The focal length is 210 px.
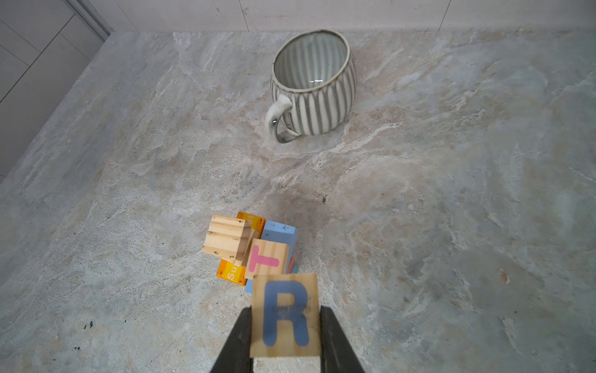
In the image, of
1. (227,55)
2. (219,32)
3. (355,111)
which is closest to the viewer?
(355,111)

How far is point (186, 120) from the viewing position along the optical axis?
34.7cm

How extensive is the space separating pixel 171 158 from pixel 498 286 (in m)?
0.419

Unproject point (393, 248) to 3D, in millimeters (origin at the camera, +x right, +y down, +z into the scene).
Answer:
(110, 46, 217)

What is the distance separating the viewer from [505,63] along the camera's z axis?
261 mm

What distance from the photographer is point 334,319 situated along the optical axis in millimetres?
85

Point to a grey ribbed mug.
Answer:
(312,84)

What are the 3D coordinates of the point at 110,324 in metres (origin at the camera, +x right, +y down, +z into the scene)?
(-0.215, 0.140, 0.254)

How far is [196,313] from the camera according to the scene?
23.8cm

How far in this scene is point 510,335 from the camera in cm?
17.6

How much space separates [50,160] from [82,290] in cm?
26.9

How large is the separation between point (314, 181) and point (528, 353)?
233mm

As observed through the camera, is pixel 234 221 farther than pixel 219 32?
No

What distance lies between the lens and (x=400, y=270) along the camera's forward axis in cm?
20.9

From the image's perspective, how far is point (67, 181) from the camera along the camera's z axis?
1.174ft

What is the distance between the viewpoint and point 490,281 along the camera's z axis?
19.1 centimetres

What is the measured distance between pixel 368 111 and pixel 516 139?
15.7 centimetres
